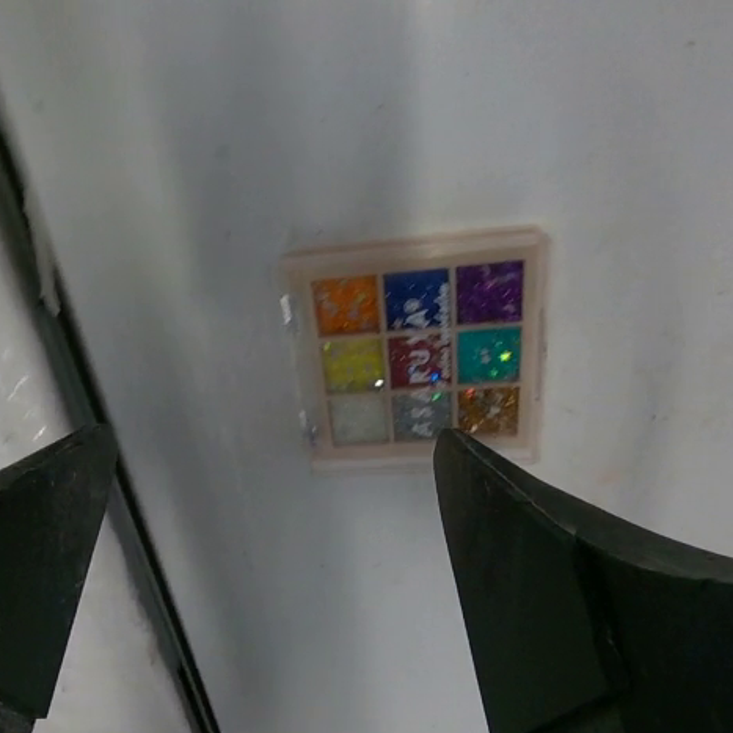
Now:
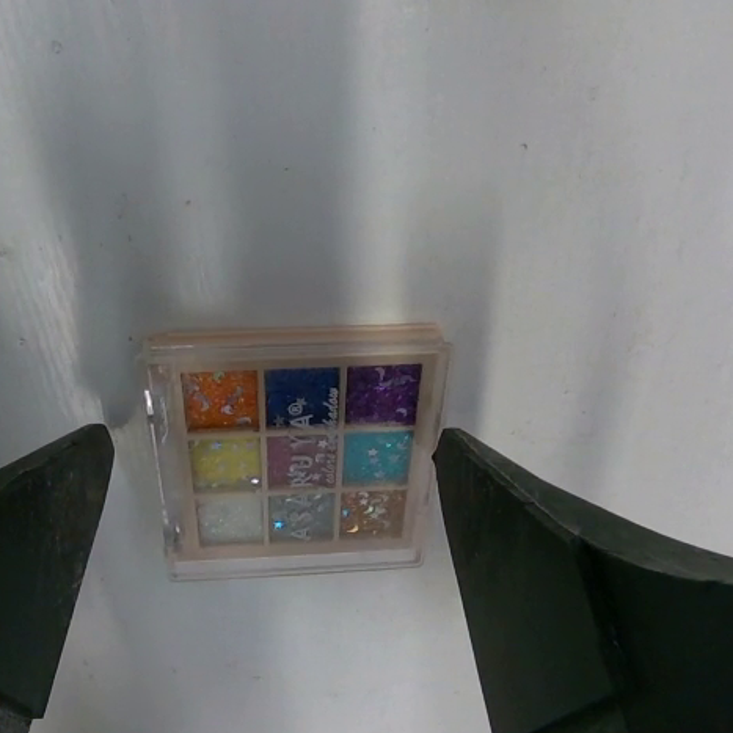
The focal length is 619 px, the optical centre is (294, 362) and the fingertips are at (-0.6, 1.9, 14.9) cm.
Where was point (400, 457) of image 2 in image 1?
[511, 355]
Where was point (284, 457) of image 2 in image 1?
[404, 358]
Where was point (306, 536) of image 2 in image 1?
[428, 431]
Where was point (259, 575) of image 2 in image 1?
[388, 471]
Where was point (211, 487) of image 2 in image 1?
[340, 389]
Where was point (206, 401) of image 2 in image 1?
[334, 306]
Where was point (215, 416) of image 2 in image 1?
[342, 321]
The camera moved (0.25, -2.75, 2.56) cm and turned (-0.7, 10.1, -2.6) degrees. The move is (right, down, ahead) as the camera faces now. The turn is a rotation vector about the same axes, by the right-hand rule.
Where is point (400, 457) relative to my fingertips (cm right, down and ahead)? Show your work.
Match in image 1: (511, 355)
Lens distortion: small
Corrected for the turn = (511, 355) rotated by (0.7, -10.1, 2.6) degrees = (395, 355)
Parallax in y = 355 - 457 = -102 px
Pixels from centre = 355 - 362 = -7 px
Depth = (focal length * move down - pixels from centre * move ahead) / parallax = (619 * (-2.75) - (-7) * 2.56) / (-102) = (-1702.25 - (-17.92)) / (-102) = -1684.33 / (-102) = 16.5 cm
Right of the camera = (x - centre x) * depth / focal length = (400 - 294) * 16.5 / 619 = 2.8 cm
Down from the camera = (y - centre y) * depth / focal length = (457 - 362) * 16.5 / 619 = 2.5 cm
From the fingertips = (right, down, depth) - fingertips = (2.8, 2.5, 16.5) - (-0.6, 1.9, 14.9) = (3.4, 0.6, 1.6) cm
Would closing now pinch that exact spot? maybe
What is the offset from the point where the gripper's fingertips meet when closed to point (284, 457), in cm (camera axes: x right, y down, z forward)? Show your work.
Match in image 1: (404, 358)
Lens distortion: small
Corrected for the turn = (404, 358) rotated by (0.7, -10.1, 2.6) degrees = (294, 353)
Parallax in y = 353 - 457 = -104 px
Pixels from centre = 353 - 362 = -9 px
Depth = (focal length * move down - pixels from centre * move ahead) / parallax = (619 * (-2.75) - (-9) * 2.56) / (-104) = (-1702.25 - (-23.04)) / (-104) = -1679.21 / (-104) = 16.1 cm
Right of the camera = (x - centre x) * depth / focal length = (284 - 294) * 16.1 / 619 = -0.3 cm
Down from the camera = (y - centre y) * depth / focal length = (457 - 362) * 16.1 / 619 = 2.5 cm
From the fingertips = (right, down, depth) - fingertips = (-0.3, 2.5, 16.1) - (-0.6, 1.9, 14.9) = (0.3, 0.6, 1.2) cm
Would closing now pinch that exact spot? maybe
